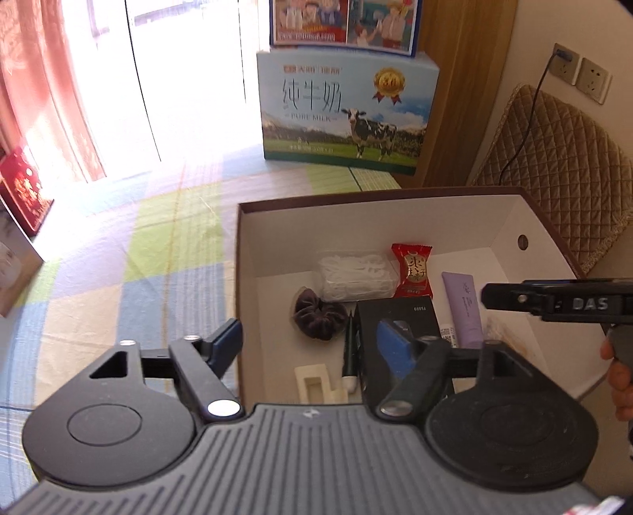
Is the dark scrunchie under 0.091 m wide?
Yes
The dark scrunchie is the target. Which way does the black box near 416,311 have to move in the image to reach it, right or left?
left
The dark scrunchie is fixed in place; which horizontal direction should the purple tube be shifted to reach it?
left
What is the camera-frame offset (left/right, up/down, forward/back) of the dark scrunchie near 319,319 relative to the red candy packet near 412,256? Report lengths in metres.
0.108 left, 0.058 down, 0.050 back
